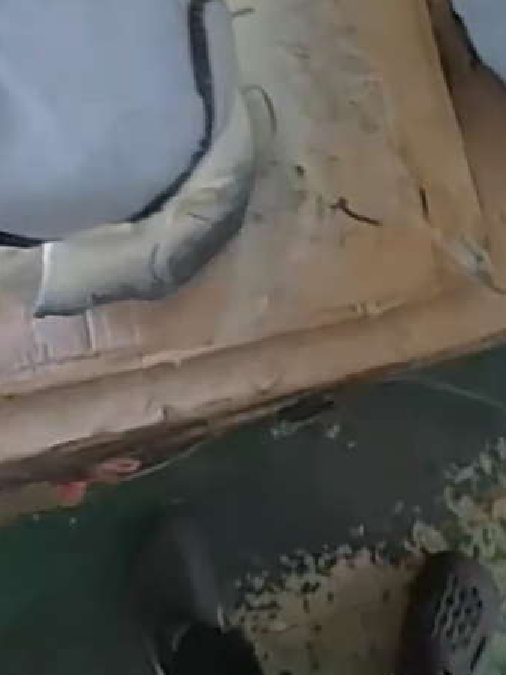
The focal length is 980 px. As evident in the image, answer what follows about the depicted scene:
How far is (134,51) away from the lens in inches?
21.91

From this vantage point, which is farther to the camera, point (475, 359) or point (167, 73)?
point (475, 359)

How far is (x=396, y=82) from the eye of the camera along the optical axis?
0.692 meters

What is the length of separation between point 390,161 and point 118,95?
0.217m

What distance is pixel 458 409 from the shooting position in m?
1.398

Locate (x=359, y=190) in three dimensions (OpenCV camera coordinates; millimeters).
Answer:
(75, -102, 678)

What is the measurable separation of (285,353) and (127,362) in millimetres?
112

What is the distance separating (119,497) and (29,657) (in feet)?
0.858

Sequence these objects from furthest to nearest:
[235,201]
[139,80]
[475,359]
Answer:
1. [475,359]
2. [235,201]
3. [139,80]

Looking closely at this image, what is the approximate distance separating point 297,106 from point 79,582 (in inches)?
37.12

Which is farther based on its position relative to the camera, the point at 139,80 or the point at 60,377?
the point at 60,377

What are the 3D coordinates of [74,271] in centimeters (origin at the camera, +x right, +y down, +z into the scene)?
(-11.0, -4.1, 62.4)

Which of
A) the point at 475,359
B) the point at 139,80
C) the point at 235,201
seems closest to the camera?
the point at 139,80

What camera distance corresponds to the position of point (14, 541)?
4.666 feet

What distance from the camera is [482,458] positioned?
4.620 feet

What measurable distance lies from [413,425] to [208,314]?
2.535 feet

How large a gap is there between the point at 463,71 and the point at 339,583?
91.0 cm

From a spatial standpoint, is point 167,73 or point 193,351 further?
point 193,351

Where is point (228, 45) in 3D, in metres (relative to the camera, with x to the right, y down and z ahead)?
(-0.014, -0.174, 0.588)

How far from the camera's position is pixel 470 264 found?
26.32 inches

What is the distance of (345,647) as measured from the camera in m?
1.410

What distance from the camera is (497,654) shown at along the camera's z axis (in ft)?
4.494

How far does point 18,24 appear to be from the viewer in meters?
0.565
